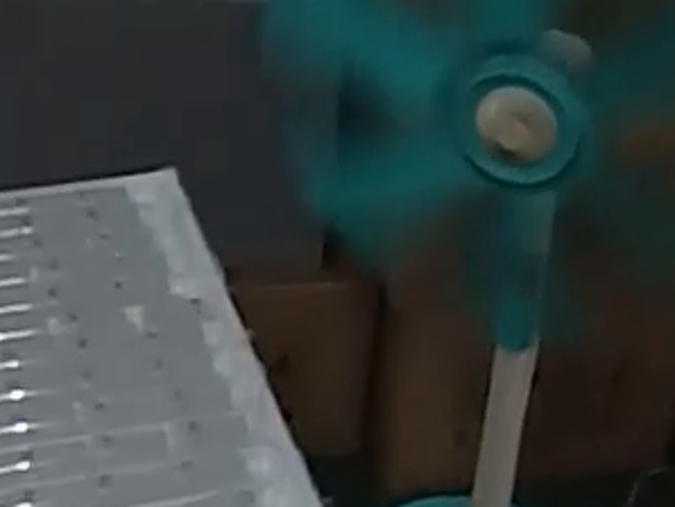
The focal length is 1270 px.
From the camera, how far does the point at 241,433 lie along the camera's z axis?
0.674m

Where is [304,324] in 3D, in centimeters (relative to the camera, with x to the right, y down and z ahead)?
(-3.6, 7.8, 138.1)

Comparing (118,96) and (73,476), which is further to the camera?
(118,96)

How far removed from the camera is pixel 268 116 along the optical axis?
1.209 metres

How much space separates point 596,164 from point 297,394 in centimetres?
49.8

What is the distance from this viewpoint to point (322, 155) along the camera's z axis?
118.5 cm

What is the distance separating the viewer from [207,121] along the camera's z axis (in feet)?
4.168

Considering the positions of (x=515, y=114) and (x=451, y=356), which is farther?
(x=451, y=356)

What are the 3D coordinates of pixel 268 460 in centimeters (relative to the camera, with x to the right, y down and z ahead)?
(-3.6, 10.8, 66.4)

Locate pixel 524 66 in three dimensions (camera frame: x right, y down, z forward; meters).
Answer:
(0.132, -0.132, 0.890)

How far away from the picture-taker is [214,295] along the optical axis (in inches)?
30.02

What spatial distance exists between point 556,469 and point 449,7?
0.595 meters

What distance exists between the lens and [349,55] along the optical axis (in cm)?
111.9

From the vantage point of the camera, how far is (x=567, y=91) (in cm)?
89.7

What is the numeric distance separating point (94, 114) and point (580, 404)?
0.625 metres

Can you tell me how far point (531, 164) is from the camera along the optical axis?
91.4 cm

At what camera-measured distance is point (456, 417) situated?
1.431 metres

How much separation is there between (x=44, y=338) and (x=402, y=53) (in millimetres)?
475

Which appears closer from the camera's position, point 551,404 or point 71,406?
point 71,406

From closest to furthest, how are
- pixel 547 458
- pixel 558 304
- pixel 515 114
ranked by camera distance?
pixel 515 114, pixel 558 304, pixel 547 458

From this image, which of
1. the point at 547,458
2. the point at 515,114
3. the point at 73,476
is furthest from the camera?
the point at 547,458

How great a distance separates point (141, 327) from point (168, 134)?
60.8 cm

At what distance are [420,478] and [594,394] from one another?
0.247m
